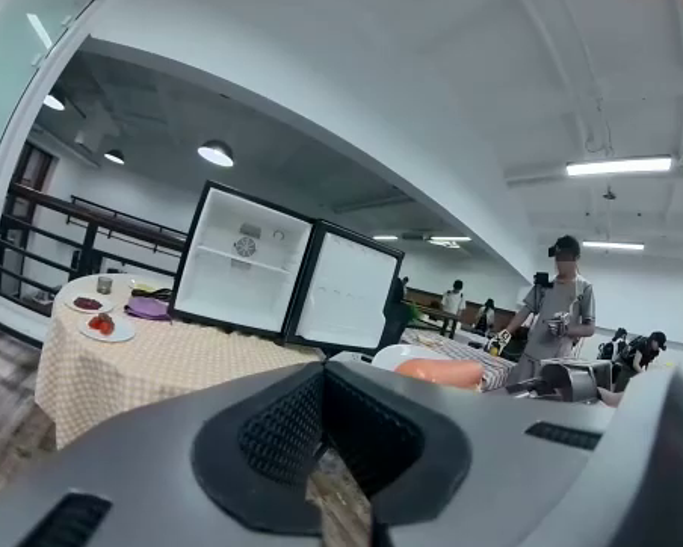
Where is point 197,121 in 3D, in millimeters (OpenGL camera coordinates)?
(-2277, 2383, -2740)

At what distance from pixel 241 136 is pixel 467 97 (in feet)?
10.65

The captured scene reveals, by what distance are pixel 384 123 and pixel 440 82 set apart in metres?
1.20

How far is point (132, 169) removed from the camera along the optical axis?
326.9 centimetres

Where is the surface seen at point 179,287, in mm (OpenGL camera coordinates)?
(-477, -51, -583)

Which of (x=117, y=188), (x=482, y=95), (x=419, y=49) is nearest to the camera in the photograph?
(x=419, y=49)

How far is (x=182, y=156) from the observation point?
3.62 meters

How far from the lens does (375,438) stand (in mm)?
77

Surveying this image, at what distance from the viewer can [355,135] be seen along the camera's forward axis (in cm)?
158.2

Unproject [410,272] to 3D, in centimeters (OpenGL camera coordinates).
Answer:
(151.0, 0.5, -493.4)

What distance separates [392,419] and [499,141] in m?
3.70

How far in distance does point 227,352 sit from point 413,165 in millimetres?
2107

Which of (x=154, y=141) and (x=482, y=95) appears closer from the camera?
(x=482, y=95)

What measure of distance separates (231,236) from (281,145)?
300.3cm

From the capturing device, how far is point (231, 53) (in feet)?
3.31

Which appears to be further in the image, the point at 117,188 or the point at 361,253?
the point at 117,188

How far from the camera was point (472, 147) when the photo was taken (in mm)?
2483

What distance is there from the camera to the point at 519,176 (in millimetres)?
2962

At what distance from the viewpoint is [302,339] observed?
2.457 feet

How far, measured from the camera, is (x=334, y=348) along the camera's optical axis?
80.1 cm

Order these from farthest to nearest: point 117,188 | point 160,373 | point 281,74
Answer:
point 117,188 → point 281,74 → point 160,373

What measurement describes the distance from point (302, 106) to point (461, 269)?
487.3 cm
